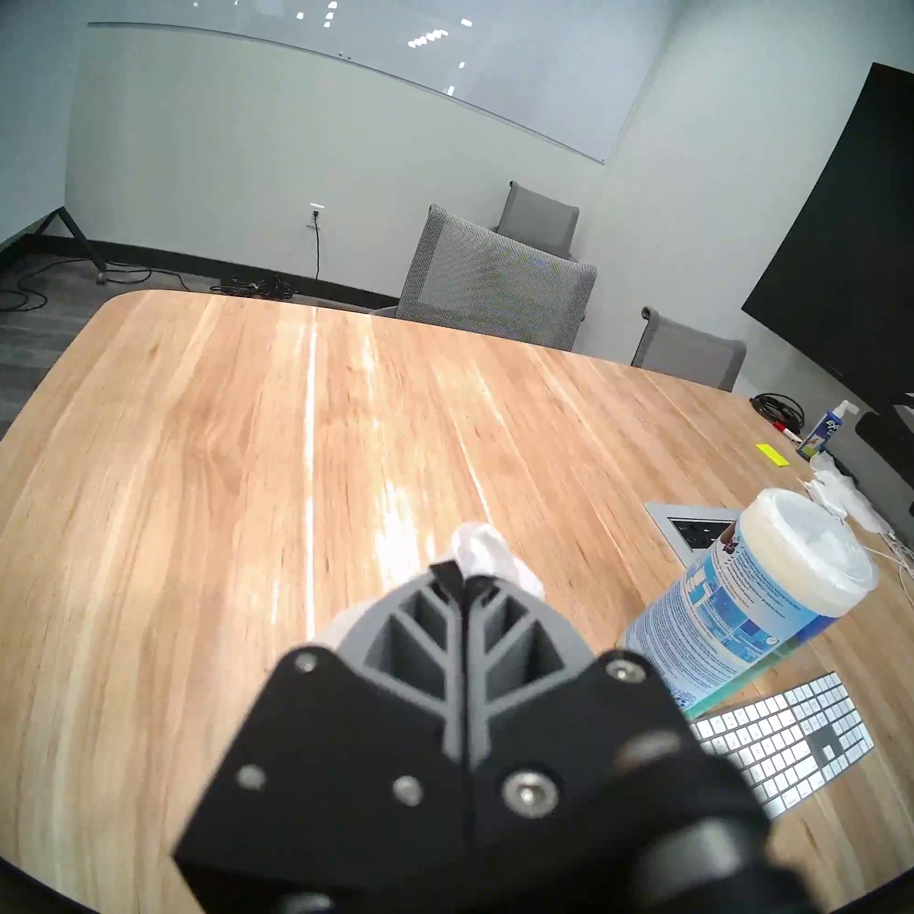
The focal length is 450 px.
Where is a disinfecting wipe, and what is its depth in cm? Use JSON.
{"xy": [790, 569], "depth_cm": 27.5}
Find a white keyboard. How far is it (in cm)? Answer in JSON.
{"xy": [790, 741], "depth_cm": 39.2}
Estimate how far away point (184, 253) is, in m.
2.215
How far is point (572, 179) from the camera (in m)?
2.444
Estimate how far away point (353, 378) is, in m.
0.640
